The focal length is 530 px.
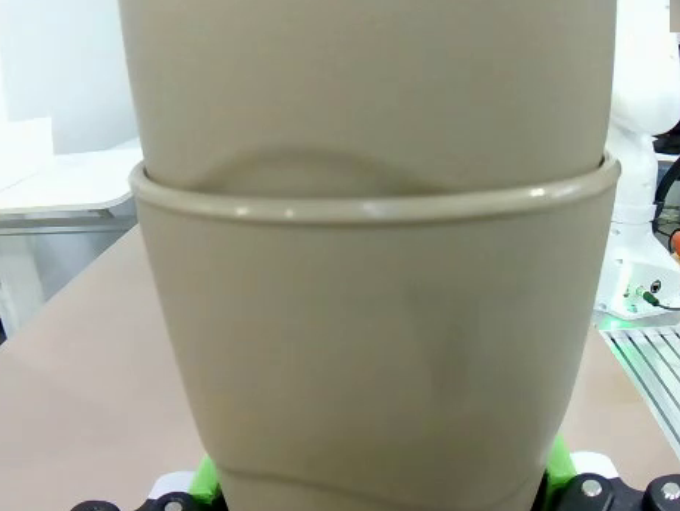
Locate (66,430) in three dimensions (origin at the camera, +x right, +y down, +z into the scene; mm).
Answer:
(-212, 137, 364)

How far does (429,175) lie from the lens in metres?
0.059

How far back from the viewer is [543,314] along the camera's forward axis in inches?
2.74

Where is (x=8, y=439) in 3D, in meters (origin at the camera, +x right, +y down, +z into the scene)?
(-0.262, 0.146, 0.348)

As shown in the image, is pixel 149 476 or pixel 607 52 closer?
pixel 607 52

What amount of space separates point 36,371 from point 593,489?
488 mm

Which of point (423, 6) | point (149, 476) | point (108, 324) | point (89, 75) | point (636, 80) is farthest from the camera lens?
point (89, 75)

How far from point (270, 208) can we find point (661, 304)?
2.855 ft

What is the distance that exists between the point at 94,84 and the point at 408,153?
265.6 centimetres

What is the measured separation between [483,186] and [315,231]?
0.020 meters

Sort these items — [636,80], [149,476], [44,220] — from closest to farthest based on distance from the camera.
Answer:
[149,476]
[636,80]
[44,220]

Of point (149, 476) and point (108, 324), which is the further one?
point (108, 324)

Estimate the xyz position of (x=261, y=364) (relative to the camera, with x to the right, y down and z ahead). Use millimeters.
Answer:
(-11, 15, 70)

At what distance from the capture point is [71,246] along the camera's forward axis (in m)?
1.939

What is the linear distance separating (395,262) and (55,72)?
2.353 meters

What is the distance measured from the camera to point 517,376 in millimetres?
73

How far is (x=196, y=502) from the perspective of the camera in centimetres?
9.6

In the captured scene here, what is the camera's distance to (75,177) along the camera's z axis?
4.192 ft

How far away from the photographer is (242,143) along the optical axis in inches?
2.36

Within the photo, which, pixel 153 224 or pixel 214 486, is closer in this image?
pixel 153 224

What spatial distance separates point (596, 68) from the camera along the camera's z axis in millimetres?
61

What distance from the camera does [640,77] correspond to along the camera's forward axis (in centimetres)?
63.1
